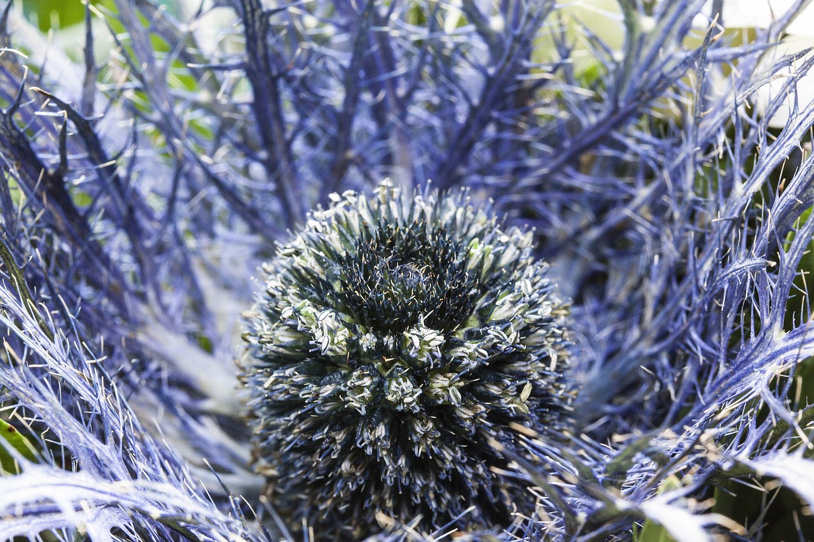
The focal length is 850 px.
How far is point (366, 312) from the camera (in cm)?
5.6
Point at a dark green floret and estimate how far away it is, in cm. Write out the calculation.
Location: (403, 364)
Endpoints: (349, 537), (452, 197)
Size in the image = sqrt((452 - 349)^2 + (537 - 197)^2) = 355 px
Real size ≈ 2.4 cm
Distance = focal length * real size / size in the image = 850 * 2.4 / 355 = 5.7 cm
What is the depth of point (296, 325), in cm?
5.8
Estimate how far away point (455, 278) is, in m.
0.06
